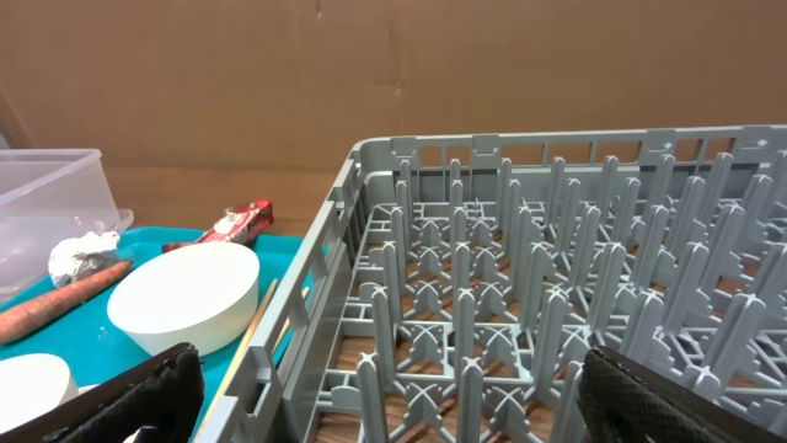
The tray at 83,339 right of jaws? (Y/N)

N

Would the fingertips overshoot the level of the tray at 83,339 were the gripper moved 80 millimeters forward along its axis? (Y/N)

N

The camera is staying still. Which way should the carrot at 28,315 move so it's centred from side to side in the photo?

right

